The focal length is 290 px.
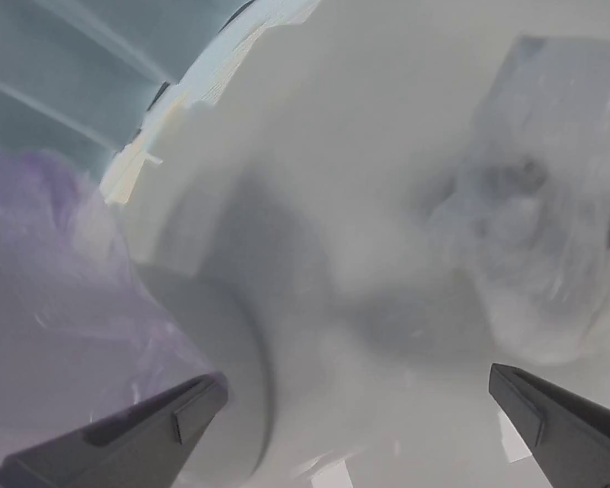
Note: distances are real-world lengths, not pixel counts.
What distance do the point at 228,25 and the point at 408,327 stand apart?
22.16 inches

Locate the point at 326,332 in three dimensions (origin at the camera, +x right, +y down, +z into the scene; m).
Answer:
(0.013, 0.057, 0.181)

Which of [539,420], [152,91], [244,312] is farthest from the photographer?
[152,91]

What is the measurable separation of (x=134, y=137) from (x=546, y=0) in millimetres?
672

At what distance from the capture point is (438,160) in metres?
0.15

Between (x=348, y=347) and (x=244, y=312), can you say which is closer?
(x=348, y=347)

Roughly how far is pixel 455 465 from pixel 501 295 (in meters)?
0.09

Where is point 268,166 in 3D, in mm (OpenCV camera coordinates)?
(-36, -72, 269)

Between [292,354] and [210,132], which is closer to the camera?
[292,354]

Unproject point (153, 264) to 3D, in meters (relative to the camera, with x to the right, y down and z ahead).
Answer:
(-0.212, 0.028, 0.384)

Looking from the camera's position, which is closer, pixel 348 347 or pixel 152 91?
pixel 348 347

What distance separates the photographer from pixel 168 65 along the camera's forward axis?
411 mm

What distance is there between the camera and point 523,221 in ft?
0.27

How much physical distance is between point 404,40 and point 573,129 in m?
0.20

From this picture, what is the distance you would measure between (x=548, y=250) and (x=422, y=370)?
0.09 m

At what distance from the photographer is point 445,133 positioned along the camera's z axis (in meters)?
0.15

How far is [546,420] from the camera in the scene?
1.99 inches

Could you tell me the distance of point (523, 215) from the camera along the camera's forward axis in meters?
0.08

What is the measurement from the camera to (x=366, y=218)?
0.18 metres

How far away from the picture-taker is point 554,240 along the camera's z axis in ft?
0.23

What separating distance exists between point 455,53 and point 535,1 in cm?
8.6

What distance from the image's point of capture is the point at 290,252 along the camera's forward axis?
0.723 feet

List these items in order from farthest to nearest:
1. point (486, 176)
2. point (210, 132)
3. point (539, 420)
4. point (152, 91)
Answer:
point (152, 91) > point (210, 132) > point (486, 176) > point (539, 420)
